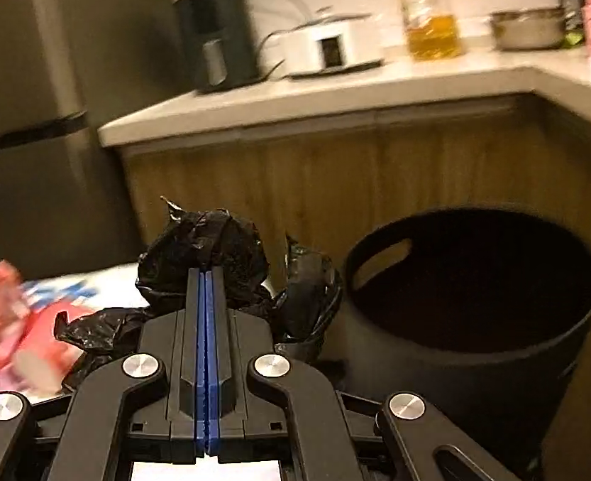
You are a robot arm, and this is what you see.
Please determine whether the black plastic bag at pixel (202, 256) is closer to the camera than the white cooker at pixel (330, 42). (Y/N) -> Y
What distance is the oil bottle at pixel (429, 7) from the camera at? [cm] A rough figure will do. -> Its depth is about 98 cm.
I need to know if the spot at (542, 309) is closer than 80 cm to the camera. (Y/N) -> Y
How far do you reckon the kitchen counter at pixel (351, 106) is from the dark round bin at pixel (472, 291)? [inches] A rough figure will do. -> I'd say 19 in.
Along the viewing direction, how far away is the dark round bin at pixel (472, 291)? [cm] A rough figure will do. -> Somewhere near 44 cm.
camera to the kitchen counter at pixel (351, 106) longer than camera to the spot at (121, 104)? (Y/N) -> N
